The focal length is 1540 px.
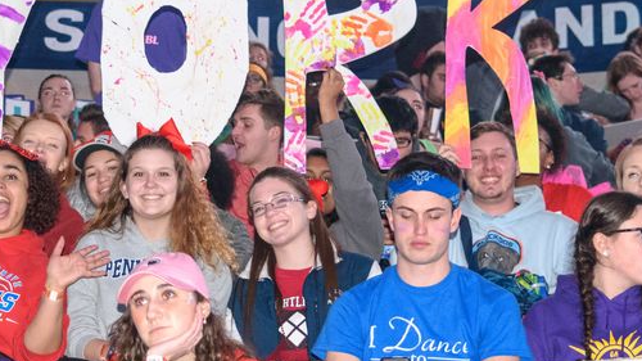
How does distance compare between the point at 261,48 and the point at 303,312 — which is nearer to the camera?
the point at 303,312

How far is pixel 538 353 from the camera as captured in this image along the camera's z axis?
453 cm

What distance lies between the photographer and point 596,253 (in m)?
4.62

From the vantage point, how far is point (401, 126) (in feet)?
22.0

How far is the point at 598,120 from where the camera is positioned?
8341mm

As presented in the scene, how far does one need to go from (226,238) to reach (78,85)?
4913mm

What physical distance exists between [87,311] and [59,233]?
1.68 ft

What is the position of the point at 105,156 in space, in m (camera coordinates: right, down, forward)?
(-0.83, -0.09, 5.89)

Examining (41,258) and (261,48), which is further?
(261,48)

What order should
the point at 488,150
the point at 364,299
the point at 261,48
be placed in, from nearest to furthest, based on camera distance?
the point at 364,299 < the point at 488,150 < the point at 261,48

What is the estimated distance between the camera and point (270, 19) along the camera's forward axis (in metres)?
10.0

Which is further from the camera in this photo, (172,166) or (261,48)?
(261,48)

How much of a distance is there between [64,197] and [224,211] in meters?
0.67

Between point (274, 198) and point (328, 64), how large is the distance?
1273 mm

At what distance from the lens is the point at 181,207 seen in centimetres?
516

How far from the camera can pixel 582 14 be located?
989 cm

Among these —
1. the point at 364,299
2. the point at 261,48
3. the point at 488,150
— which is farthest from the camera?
the point at 261,48

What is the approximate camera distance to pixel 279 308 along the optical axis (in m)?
5.07

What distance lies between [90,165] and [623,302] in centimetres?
224

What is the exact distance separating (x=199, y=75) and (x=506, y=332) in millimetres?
2049

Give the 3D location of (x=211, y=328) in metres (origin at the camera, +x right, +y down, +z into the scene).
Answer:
(-0.28, 0.38, 3.95)

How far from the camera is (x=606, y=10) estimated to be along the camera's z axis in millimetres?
9853

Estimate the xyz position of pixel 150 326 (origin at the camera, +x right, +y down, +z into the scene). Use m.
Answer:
(-0.43, 0.37, 3.89)
